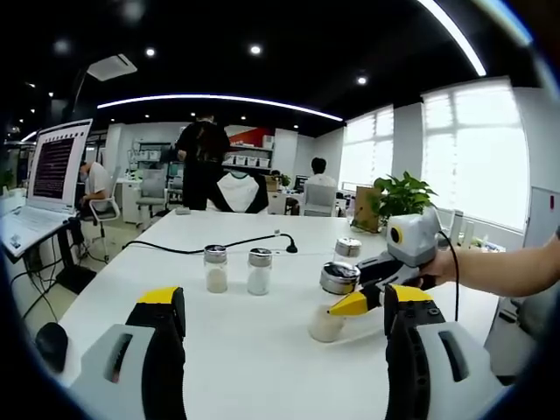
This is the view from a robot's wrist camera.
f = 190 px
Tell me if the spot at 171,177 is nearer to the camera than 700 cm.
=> yes
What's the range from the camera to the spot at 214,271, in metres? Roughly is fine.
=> about 0.31 m
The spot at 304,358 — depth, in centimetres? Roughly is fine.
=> about 19 cm
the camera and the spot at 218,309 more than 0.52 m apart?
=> no
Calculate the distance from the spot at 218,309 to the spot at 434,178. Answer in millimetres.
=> about 2716 mm
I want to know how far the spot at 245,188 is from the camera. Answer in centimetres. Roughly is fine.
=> about 130 cm
